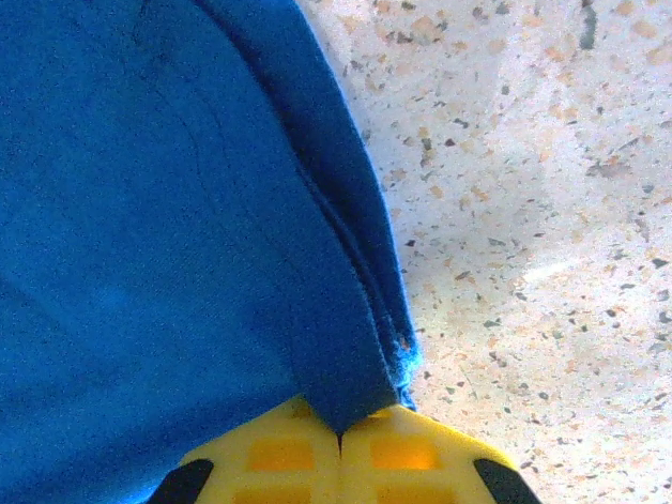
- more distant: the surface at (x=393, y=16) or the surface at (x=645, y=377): The surface at (x=645, y=377)
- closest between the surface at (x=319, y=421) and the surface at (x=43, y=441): The surface at (x=319, y=421)
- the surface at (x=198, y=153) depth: 0.085m
